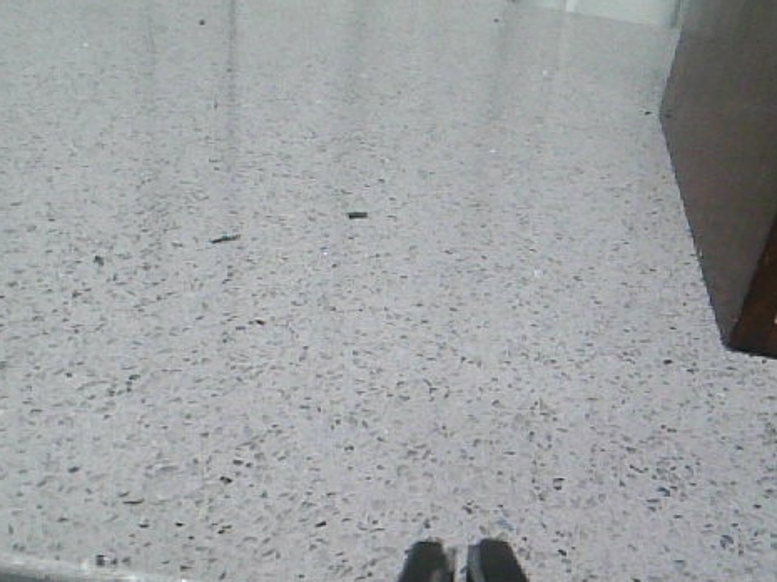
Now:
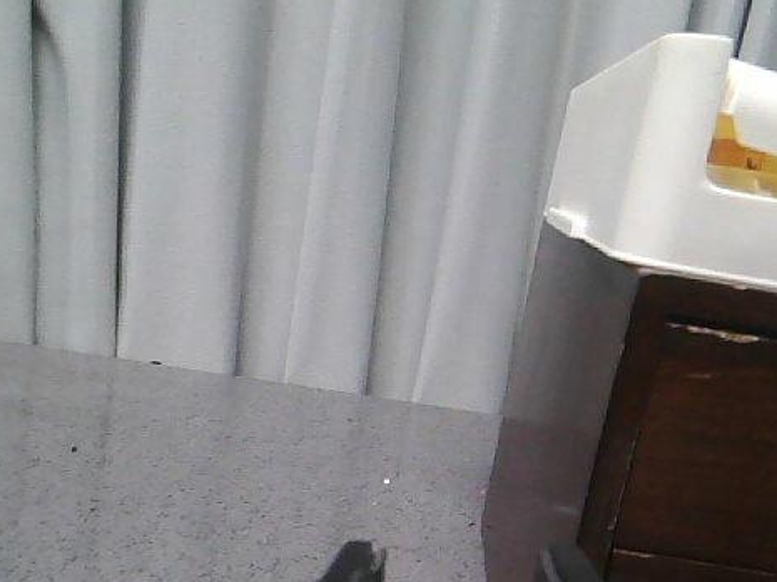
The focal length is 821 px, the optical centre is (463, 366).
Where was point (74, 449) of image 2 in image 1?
[202, 22]
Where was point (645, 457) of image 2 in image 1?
out of view
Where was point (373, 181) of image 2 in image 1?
out of view
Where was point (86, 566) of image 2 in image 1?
[229, 112]
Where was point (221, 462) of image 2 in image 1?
[360, 44]
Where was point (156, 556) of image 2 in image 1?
[302, 111]
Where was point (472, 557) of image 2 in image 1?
[651, 139]
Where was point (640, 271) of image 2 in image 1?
out of view
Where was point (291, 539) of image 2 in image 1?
[446, 110]
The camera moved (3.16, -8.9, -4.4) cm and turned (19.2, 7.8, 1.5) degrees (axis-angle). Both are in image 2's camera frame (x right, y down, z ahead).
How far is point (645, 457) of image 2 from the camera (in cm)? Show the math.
Same point in image 1: out of view, so can't triangulate
Depth ≈ 27.5 cm
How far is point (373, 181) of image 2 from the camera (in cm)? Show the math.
Same point in image 1: out of view, so can't triangulate
Depth ≈ 76.7 cm
